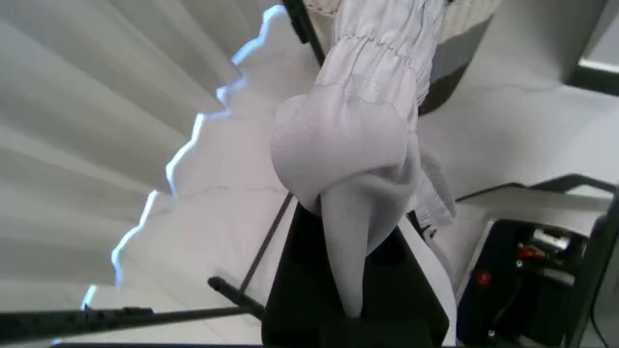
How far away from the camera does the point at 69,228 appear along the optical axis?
1.091 meters

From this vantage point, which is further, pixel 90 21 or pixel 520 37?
pixel 520 37

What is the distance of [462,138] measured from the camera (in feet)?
3.331

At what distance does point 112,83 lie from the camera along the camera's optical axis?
3.376ft

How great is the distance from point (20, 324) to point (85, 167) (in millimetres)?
762

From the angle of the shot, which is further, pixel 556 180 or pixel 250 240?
pixel 250 240

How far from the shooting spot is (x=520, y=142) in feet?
3.126

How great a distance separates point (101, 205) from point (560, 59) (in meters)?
1.656

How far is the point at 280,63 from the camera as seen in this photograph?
139.2cm

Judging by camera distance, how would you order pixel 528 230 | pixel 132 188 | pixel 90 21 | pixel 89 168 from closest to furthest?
pixel 528 230
pixel 90 21
pixel 89 168
pixel 132 188

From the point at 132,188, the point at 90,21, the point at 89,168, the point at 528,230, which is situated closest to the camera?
the point at 528,230

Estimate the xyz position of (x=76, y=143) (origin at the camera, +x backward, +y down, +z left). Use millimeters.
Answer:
(-1003, -104, 744)

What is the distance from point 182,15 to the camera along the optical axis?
3.624ft

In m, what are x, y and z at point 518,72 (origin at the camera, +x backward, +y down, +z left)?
(-1.029, -0.343, -0.696)

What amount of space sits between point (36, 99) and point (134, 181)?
1.402ft

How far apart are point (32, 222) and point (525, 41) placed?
5.663 ft

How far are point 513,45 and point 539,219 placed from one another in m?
0.711

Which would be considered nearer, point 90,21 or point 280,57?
point 90,21

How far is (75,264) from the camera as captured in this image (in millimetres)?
1134

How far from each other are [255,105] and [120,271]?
87.8 centimetres

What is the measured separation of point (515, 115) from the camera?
986mm

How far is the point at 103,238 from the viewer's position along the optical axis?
1.221 m

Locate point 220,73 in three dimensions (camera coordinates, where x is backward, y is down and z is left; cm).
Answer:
(-136.0, -44.1, 38.0)
